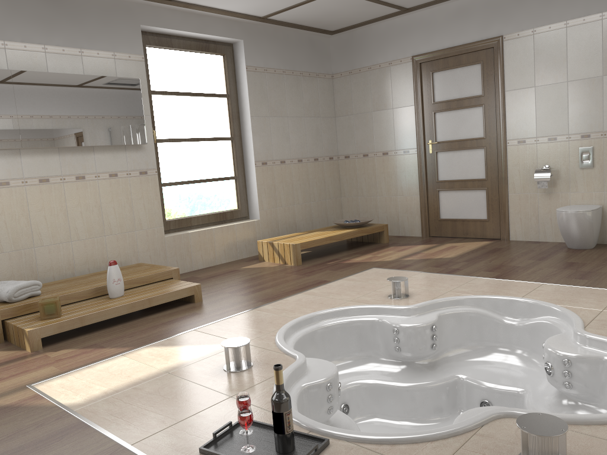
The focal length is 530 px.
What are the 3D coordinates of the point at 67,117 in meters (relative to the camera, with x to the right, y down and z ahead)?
(-1.96, -0.91, 4.36)

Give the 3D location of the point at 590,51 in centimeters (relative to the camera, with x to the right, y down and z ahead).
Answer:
(266, -164, 488)

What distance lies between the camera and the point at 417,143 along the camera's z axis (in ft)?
20.4

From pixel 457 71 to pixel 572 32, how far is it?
1.19m

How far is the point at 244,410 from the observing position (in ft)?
6.17

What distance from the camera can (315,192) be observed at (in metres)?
6.76

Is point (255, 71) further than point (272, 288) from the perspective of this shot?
Yes

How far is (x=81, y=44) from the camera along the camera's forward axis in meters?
4.52

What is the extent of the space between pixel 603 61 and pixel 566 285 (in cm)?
241

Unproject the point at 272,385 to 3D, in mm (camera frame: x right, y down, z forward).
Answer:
(-141, 730, 2428)

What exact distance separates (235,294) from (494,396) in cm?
208

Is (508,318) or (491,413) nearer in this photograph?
(491,413)

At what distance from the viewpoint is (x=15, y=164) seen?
4161 millimetres

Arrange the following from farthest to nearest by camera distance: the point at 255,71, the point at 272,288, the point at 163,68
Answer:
the point at 255,71 → the point at 163,68 → the point at 272,288

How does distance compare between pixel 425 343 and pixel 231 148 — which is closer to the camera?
pixel 425 343

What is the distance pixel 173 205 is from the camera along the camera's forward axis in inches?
214

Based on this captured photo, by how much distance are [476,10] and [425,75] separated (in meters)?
0.85

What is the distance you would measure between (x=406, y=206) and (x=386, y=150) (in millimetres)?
741

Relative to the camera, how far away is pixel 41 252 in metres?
4.32

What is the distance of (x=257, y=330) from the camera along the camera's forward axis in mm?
3266

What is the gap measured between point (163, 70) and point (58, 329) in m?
3.00

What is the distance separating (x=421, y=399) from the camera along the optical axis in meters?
3.23

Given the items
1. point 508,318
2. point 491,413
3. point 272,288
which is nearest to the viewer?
point 491,413
